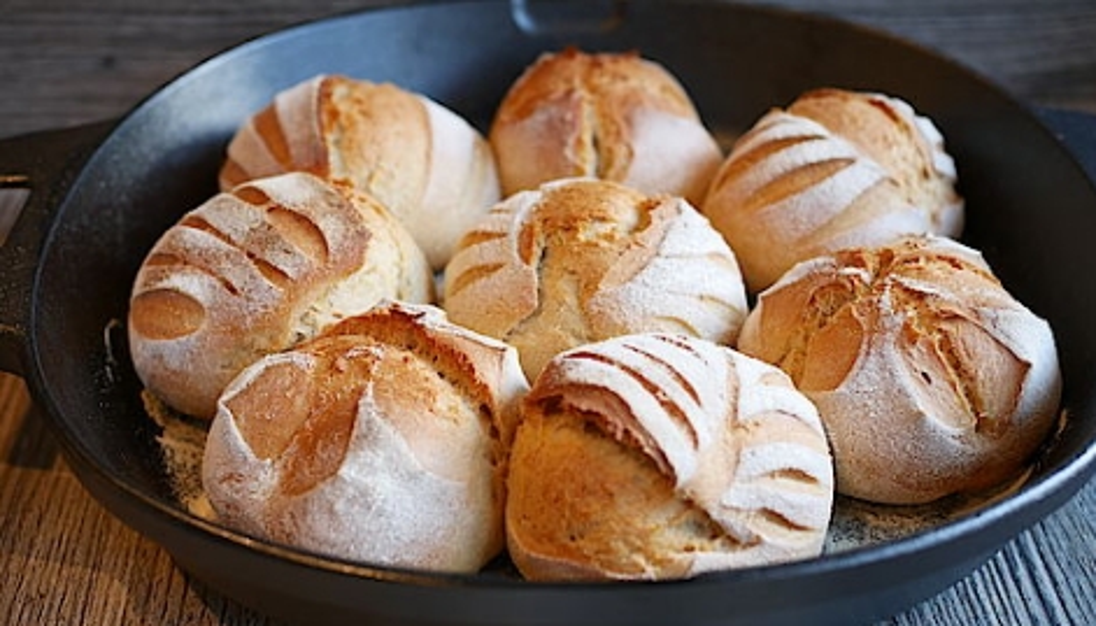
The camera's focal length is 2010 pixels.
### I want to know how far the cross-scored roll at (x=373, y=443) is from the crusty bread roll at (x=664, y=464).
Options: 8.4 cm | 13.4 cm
8.4 cm

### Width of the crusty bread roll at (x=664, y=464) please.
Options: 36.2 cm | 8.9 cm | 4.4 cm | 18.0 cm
8.9 cm

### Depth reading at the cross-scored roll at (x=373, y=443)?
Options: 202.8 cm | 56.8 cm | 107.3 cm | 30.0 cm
56.8 cm

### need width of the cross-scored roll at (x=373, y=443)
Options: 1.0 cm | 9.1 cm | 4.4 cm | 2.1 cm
9.1 cm

